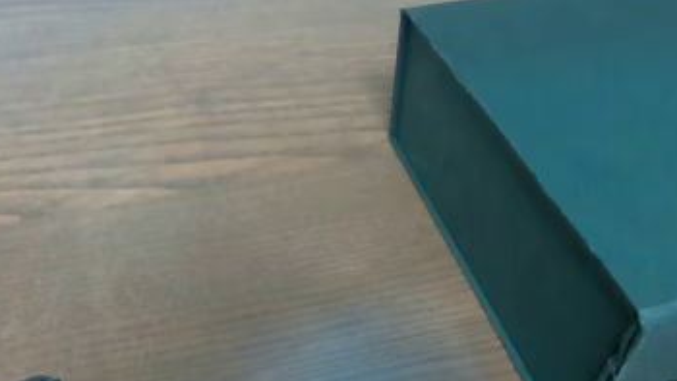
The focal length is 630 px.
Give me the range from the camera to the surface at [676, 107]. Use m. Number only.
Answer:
0.237
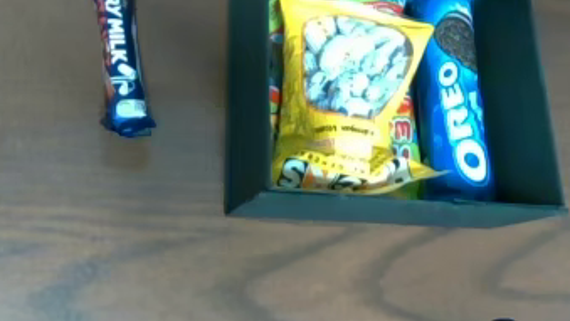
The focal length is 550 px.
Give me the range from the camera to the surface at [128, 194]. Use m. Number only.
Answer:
0.345
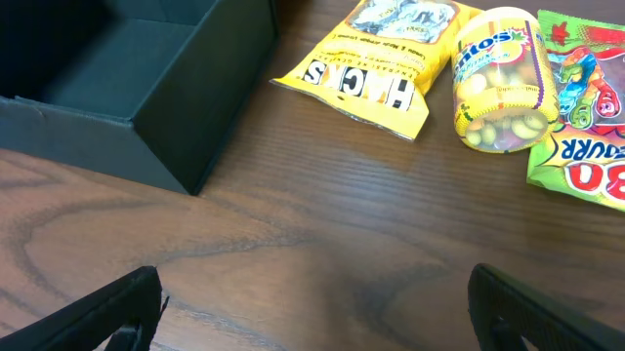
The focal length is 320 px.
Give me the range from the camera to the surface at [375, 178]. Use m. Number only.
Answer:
0.218
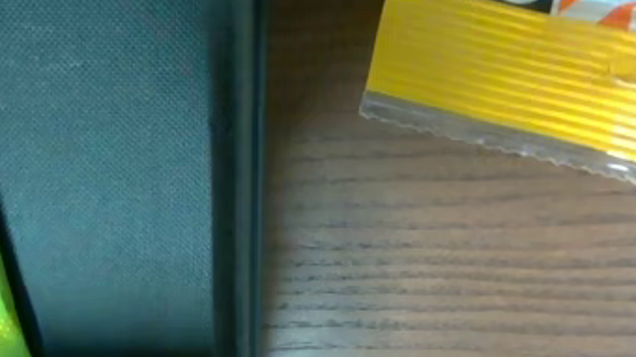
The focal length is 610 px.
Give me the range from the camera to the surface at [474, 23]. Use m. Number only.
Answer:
0.106
